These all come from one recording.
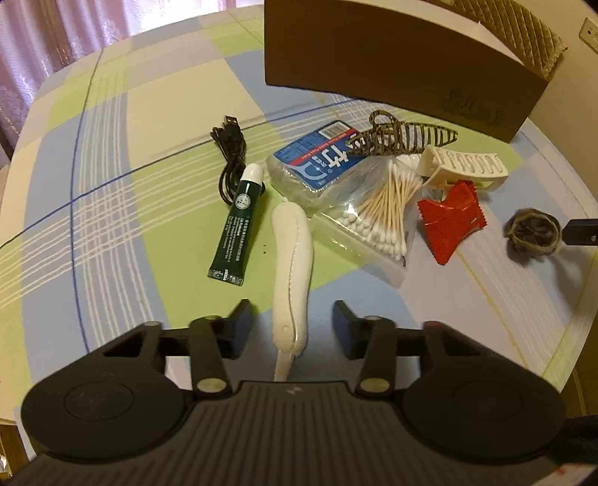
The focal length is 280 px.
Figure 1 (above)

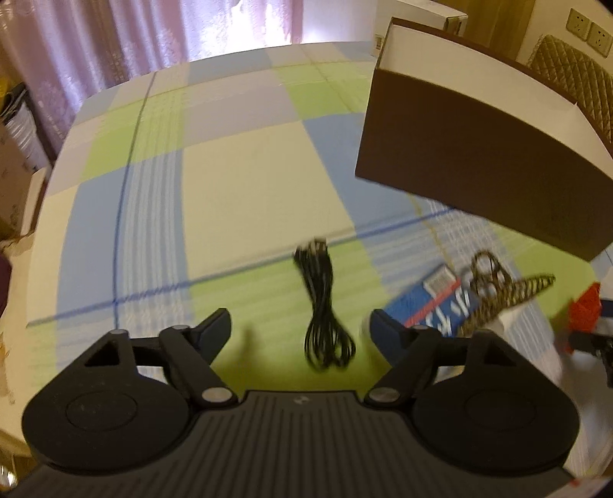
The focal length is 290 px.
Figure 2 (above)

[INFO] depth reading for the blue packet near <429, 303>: 7 inches
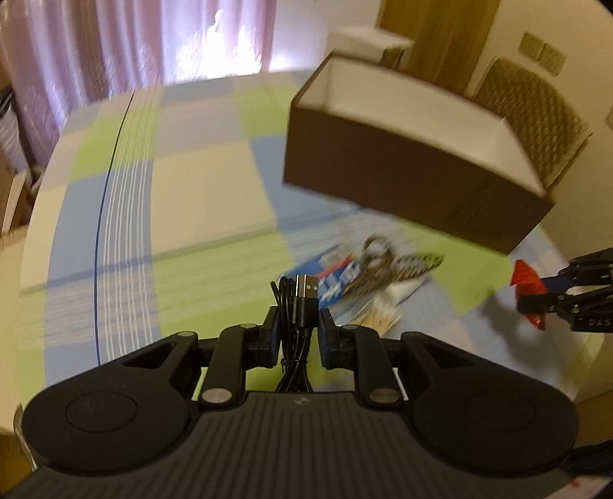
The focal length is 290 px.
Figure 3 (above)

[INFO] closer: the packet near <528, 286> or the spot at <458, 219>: the packet near <528, 286>
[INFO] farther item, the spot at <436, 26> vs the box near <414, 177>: the spot at <436, 26>
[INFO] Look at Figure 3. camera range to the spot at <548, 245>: 15 inches
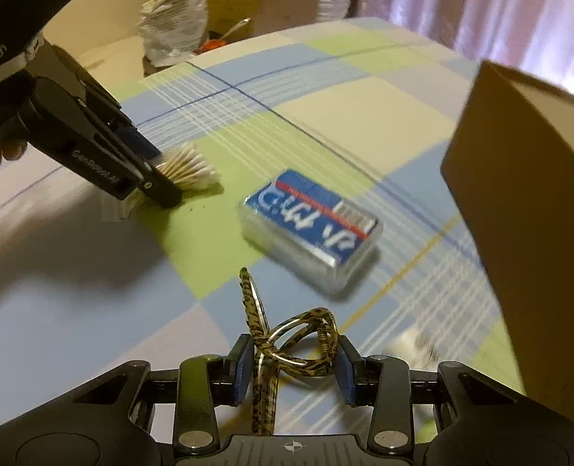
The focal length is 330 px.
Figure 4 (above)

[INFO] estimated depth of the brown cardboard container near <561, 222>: 6 inches
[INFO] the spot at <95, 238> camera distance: 9 inches
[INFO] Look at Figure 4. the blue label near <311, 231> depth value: 8 inches
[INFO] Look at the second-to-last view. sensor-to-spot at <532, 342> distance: 11 inches
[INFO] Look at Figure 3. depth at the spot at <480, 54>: 29 inches
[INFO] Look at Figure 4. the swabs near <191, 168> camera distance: 10 inches
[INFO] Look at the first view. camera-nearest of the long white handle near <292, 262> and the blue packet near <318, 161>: the long white handle
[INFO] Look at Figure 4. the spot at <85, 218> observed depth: 10 inches
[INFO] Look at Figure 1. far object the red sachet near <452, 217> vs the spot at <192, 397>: the red sachet near <452, 217>
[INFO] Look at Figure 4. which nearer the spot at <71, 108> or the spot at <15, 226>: the spot at <71, 108>
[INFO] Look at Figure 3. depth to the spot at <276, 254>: 12 inches
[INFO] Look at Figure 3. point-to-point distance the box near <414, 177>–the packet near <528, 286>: 7 inches
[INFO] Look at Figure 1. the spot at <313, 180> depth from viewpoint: 8 inches
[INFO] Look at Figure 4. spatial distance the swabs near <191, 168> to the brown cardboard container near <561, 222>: 10 inches
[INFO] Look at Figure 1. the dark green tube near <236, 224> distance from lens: 7 inches
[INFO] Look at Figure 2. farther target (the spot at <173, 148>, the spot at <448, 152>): the spot at <173, 148>
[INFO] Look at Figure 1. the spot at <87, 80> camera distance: 13 inches
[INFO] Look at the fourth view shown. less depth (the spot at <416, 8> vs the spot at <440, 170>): the spot at <440, 170>
